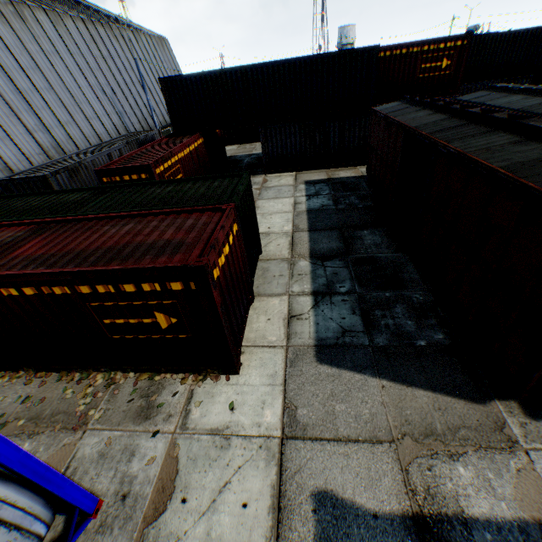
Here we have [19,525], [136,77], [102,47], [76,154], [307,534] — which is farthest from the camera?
[136,77]

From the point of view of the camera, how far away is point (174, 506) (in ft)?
14.2

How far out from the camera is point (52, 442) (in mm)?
5375

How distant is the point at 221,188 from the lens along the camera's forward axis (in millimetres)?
7840

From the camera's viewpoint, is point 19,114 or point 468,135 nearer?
point 468,135

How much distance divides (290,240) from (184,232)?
225 inches

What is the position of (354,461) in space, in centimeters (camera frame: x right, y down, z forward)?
(139, 318, 453)

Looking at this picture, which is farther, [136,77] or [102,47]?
[136,77]

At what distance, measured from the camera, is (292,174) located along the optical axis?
17656 mm

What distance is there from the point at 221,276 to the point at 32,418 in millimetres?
5232

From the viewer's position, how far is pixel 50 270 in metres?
4.84

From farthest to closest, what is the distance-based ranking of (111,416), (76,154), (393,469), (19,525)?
(76,154)
(111,416)
(393,469)
(19,525)

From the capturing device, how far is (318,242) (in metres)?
10.4

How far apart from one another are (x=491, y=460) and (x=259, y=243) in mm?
7875

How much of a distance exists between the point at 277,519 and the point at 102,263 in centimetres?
512

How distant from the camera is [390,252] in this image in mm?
9273

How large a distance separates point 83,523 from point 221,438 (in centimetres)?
230

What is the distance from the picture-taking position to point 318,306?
7598 millimetres

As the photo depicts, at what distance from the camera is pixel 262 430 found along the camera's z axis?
5094mm

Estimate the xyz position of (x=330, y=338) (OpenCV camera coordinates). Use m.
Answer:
(1.46, 1.65, 6.64)

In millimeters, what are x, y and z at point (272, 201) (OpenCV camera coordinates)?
(67, -3706, 14375)

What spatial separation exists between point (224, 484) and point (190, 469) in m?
0.69

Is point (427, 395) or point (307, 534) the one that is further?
point (427, 395)
